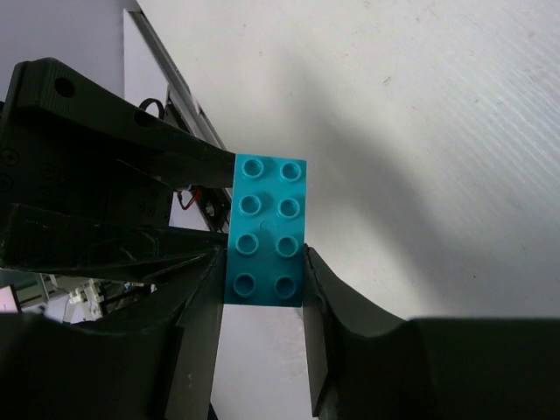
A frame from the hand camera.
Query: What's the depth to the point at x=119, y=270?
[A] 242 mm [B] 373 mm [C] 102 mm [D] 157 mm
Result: D
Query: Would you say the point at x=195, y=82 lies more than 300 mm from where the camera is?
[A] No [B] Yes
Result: B
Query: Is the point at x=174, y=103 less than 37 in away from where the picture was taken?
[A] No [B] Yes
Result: B
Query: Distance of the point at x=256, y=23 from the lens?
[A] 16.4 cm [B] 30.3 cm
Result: B
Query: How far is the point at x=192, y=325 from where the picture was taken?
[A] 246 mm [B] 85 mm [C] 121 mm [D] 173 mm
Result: B
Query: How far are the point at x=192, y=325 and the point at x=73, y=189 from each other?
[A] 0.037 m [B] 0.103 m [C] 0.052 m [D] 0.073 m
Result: B
